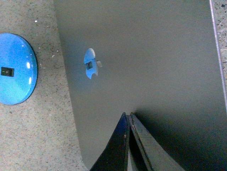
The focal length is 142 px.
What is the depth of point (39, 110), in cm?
26.6
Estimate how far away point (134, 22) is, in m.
0.088
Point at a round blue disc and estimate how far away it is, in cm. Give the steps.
Pixel: (16, 69)
Opposite edges: (18, 35), (18, 103)
Apparent size = 103 - 35 = 68 px
True size: about 12.6 cm
Distance = focal length * true size / apparent size = 142 * 12.6 / 68 = 26.3 cm
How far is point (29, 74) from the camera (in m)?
0.250
